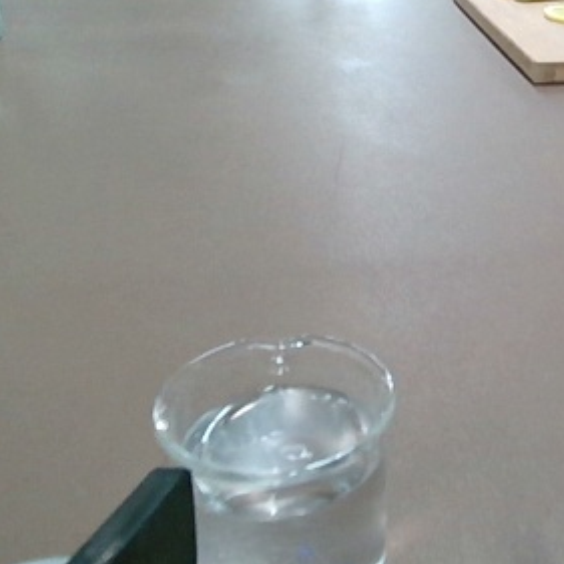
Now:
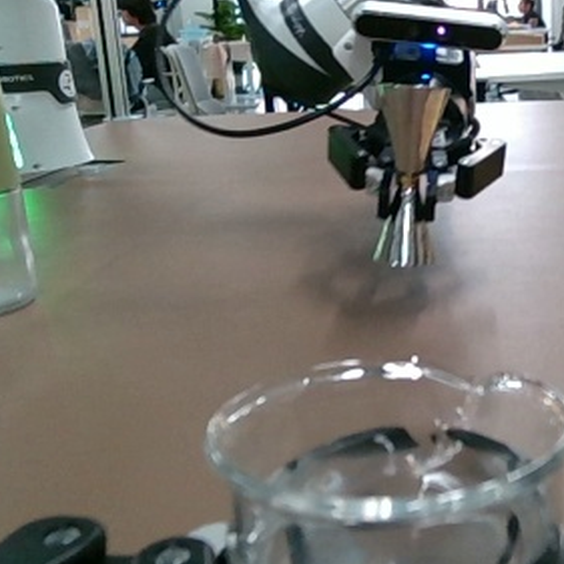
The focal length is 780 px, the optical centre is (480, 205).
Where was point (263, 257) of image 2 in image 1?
[190, 12]
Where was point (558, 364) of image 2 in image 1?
[448, 70]
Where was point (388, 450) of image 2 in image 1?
moved
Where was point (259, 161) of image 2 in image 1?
out of view
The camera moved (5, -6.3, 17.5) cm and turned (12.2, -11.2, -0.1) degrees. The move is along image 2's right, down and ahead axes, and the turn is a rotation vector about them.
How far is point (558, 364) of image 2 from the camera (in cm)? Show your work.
Match in image 1: (448, 70)
Lens distortion: small
With the camera's turn undone = (448, 70) rotated by (-12.2, 11.2, 0.1) degrees = (602, 237)
Disparity in y = 237 − 364 = -127 px
Pixels from centre = 237 − 205 = 32 px
Depth = (focal length × move down − pixels from centre × move ahead) / disparity = (780 × (-6.3) − 32 × 17.5) / (-127) = (-4914 − 560) / (-127) = -5474 / (-127) = 43.1 cm
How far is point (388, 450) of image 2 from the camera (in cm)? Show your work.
Match in image 1: it moved, so can't triangulate
Depth by eye ≈ 13.8 cm
